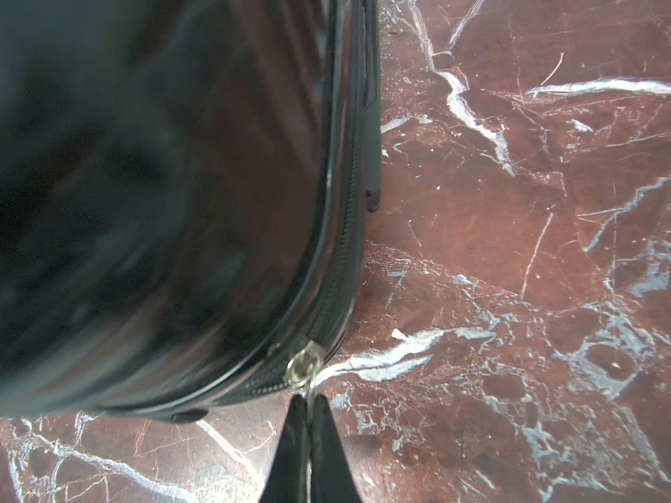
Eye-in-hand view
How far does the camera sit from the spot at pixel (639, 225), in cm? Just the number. 19.7
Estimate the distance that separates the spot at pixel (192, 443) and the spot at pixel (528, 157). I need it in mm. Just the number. 311
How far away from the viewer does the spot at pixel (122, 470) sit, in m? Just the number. 0.192
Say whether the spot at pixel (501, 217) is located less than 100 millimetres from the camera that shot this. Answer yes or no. no
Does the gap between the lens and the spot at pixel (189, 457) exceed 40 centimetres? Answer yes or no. no
